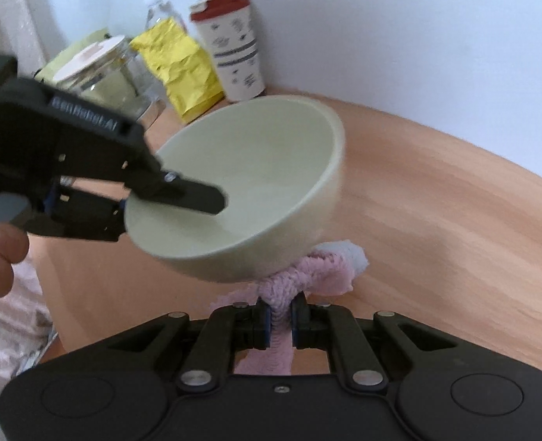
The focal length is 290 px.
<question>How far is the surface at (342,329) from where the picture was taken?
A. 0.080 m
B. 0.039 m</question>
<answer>A.</answer>
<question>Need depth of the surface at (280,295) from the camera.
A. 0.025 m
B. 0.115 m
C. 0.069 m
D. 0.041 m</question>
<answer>B.</answer>
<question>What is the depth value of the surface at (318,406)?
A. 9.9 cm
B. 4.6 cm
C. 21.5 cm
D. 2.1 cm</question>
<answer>B.</answer>
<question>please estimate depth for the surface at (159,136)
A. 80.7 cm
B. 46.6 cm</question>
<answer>B.</answer>
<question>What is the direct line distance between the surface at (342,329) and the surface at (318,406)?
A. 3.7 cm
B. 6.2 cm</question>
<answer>A.</answer>
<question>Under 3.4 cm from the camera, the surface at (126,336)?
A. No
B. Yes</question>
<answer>A.</answer>
